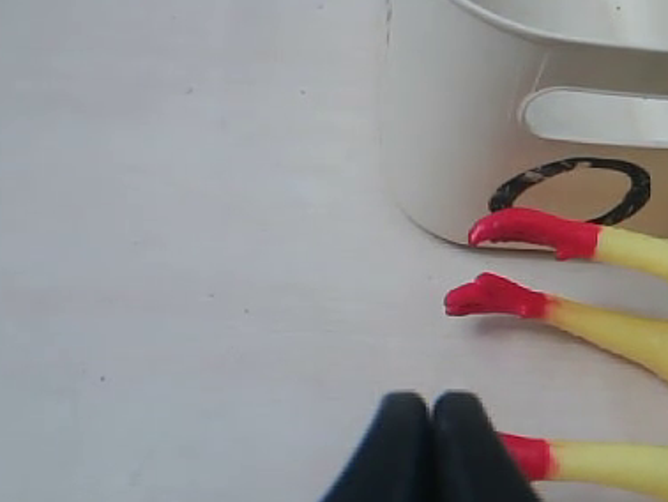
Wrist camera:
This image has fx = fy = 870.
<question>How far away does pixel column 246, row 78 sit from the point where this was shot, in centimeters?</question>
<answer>Estimated at 44 centimeters.</answer>
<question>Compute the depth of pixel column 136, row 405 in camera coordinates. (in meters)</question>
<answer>It's roughly 0.34 meters from the lens.</answer>
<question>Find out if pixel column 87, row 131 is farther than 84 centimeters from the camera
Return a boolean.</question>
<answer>False</answer>
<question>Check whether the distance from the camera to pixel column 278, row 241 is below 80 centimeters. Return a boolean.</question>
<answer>True</answer>
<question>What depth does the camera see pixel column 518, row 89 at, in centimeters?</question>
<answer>The depth is 29 centimeters.</answer>
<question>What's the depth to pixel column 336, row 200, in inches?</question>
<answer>Somewhere near 16 inches.</answer>
